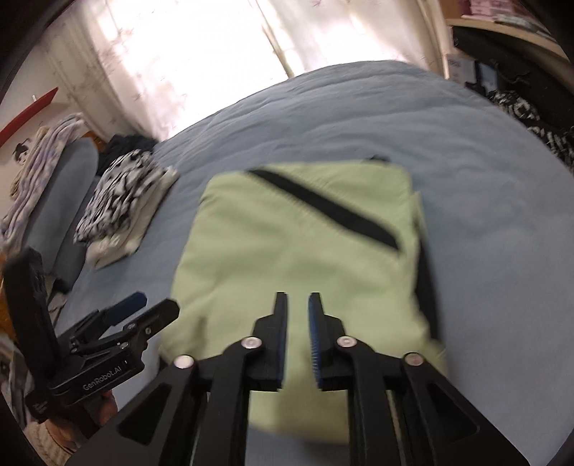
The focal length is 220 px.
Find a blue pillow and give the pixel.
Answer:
[60,200]

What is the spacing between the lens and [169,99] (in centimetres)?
108.0

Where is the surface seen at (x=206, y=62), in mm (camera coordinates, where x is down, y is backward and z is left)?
(-1066, -924, 514)

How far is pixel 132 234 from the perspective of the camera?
48.9 centimetres

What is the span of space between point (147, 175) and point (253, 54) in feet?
3.190

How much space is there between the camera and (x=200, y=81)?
1.018m

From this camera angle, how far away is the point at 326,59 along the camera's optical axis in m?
0.904

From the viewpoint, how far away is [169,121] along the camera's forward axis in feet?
3.971

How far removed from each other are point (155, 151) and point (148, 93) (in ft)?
1.454

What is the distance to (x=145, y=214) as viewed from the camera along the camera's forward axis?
52.0cm

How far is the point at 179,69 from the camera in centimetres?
92.6

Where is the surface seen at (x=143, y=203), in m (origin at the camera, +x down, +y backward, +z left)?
(-0.104, -0.510, 0.416)

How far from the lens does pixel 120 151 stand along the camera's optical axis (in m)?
1.072

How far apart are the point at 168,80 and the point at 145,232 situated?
117.4 centimetres

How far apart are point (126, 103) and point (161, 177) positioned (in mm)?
1204
